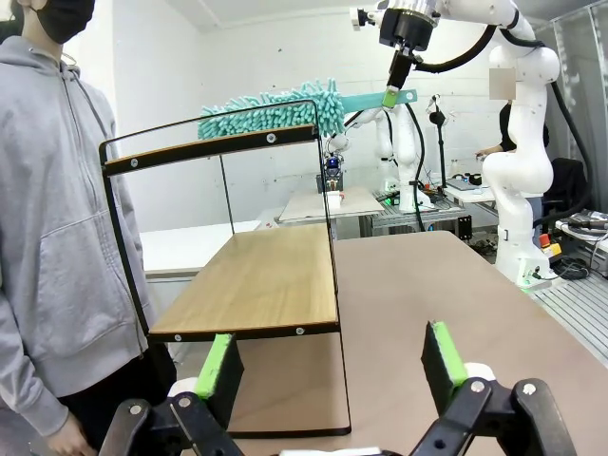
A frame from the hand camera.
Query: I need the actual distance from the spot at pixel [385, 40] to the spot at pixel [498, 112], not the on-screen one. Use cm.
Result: roughly 358.8 centimetres
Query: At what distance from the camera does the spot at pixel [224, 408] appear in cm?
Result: It's 11.0 centimetres away.
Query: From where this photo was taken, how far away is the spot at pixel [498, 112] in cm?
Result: 330.9 centimetres from the camera.
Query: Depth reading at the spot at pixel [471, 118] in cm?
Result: Roughly 334.3 centimetres.
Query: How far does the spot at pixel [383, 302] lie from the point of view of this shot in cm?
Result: Estimated at 67.3 centimetres.
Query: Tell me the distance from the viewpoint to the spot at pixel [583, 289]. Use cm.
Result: Estimated at 79.1 centimetres.
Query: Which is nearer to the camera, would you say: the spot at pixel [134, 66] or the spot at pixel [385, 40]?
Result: The spot at pixel [385, 40] is the nearer one.
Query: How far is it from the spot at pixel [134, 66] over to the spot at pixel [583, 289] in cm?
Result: Roughly 258.5 centimetres in a straight line.
